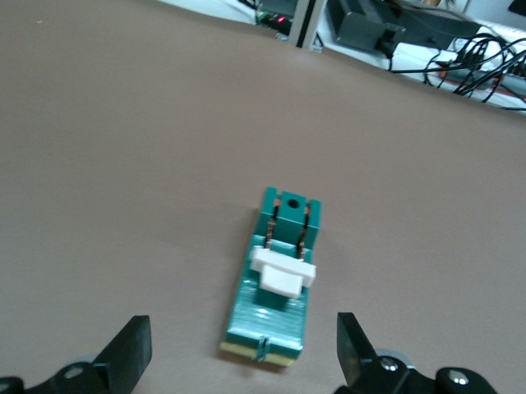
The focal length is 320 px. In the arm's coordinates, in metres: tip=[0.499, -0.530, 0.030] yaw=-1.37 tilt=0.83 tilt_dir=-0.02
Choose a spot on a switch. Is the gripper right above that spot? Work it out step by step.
Switch: pixel (274, 280)
Spot straight below the gripper: (243, 325)
Error right in the picture ≈ 0.015 m
Error up in the picture ≈ 0.022 m
Picture right, in the arm's axes = (cos(yaw), sin(yaw)) = (cos(-1.37), sin(-1.37)) = (0.199, -0.980)
Picture up, in the arm's axes = (-sin(yaw), cos(yaw)) = (0.980, 0.199)
Move = error right × picture right + error up × picture up = 0.015 × (0.199, -0.980) + 0.022 × (0.980, 0.199) = (0.025, -0.010) m
Target = tip + move = (0.499, -0.530) + (0.025, -0.010) = (0.524, -0.540) m
Length of the move = √(0.025² + (-0.010)²) = 0.027 m
Lined up (within 0.02 m)? 0.027 ≥ 0.02, so no
